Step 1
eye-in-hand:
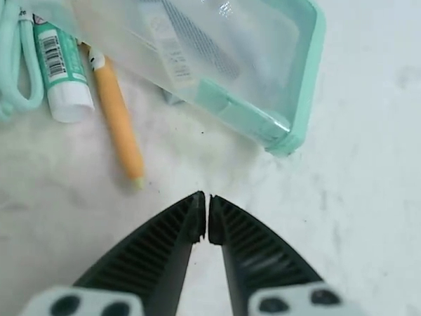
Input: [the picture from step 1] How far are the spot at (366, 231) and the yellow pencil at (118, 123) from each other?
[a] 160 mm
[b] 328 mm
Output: [a]
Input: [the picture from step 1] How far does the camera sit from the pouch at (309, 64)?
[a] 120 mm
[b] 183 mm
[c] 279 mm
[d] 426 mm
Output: [b]
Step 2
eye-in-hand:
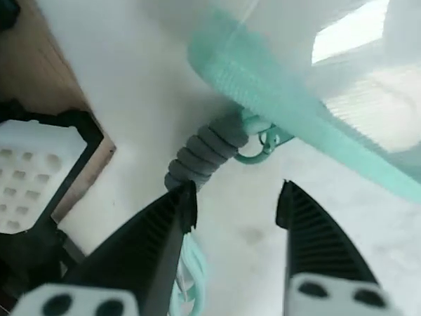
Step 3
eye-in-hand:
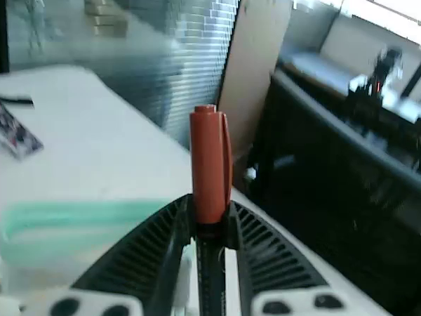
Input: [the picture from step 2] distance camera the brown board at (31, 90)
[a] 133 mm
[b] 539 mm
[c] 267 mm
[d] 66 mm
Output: [a]
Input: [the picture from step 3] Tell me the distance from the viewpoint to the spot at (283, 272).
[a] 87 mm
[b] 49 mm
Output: [a]
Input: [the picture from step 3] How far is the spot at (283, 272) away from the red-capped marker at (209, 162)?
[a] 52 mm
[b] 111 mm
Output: [a]
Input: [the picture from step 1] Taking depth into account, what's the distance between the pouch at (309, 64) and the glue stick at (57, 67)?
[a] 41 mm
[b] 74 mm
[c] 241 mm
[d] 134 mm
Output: [d]
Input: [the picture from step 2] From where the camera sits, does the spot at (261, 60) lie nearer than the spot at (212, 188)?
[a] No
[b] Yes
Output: [b]
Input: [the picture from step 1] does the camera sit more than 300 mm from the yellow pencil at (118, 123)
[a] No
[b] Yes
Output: [a]
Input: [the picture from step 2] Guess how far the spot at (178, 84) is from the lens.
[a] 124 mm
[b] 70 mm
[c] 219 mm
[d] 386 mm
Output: [a]
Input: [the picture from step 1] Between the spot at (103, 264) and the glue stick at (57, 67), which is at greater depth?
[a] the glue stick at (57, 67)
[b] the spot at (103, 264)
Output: [a]
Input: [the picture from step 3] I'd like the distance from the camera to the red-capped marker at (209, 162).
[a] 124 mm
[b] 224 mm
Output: [a]
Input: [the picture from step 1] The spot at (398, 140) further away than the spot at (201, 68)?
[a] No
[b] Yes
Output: [b]
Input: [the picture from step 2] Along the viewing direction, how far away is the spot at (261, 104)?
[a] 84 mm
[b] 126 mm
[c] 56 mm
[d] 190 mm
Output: [b]
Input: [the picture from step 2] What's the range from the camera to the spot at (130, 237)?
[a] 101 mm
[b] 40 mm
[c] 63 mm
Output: [a]
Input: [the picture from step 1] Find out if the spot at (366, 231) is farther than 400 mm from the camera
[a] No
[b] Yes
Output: [a]
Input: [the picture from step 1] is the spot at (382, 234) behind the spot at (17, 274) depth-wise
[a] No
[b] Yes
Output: [b]
